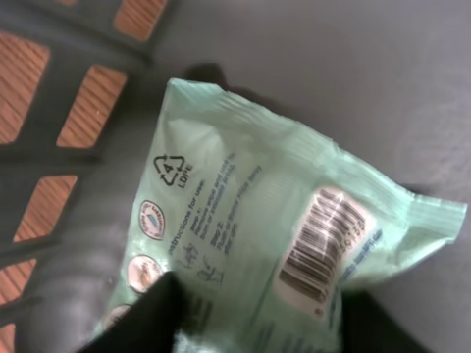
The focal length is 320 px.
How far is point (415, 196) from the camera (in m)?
0.09
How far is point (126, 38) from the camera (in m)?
0.09
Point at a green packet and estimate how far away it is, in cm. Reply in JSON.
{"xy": [280, 225], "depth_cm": 7.8}
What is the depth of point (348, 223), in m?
0.08
